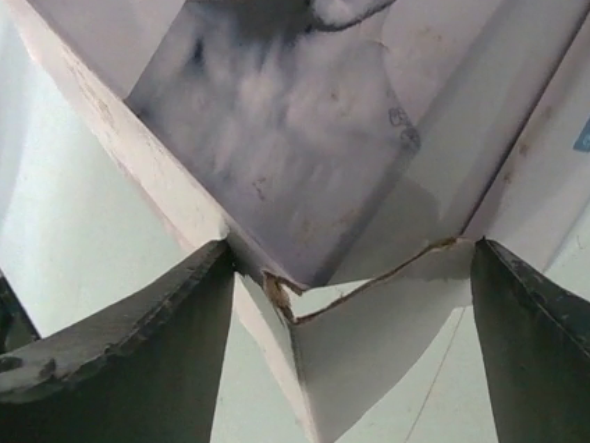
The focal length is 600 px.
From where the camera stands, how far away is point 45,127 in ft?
1.554

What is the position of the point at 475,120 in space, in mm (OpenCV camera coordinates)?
(37, -21, 120)

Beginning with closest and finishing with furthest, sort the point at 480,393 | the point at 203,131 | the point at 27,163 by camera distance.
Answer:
the point at 203,131 < the point at 480,393 < the point at 27,163

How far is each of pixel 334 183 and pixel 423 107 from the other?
2.3 centimetres

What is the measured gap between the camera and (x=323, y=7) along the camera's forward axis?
0.131m

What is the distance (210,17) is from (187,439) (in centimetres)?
10.1

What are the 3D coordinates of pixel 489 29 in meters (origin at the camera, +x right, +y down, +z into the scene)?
(0.038, -0.037, 0.112)

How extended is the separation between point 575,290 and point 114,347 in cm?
15.5

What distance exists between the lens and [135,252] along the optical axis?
37.9 centimetres

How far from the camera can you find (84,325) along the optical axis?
0.311ft

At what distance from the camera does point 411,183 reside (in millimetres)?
119

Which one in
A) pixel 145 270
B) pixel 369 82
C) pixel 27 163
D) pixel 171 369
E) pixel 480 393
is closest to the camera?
pixel 171 369

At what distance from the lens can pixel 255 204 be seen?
0.428 feet

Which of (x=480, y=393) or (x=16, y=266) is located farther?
(x=16, y=266)

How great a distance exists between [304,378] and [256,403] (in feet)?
0.571

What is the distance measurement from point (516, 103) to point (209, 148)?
0.071 m

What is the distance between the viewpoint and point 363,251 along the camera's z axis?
12.1cm

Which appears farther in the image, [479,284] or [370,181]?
[479,284]

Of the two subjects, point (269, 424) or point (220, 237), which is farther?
point (269, 424)

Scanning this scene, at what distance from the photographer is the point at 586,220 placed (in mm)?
184

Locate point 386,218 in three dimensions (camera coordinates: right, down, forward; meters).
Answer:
(0.019, -0.001, 0.120)

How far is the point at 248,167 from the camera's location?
5.28 inches
